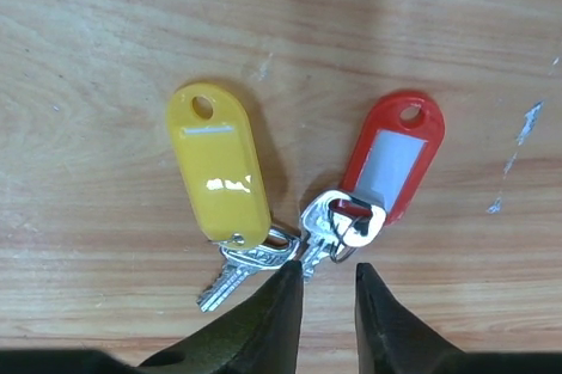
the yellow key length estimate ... 48 mm
